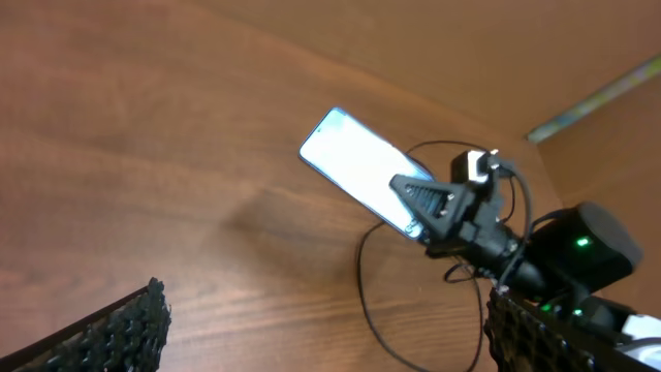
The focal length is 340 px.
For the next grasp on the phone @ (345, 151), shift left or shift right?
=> My answer: right.
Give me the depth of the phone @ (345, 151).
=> Estimated at 363 mm.
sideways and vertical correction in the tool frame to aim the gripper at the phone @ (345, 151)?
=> You'd move 15 mm to the right and 54 mm down.
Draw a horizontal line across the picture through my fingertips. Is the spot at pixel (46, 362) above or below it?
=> The spot at pixel (46, 362) appears below the fingertips in the picture.
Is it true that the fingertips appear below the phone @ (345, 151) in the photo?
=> Yes.
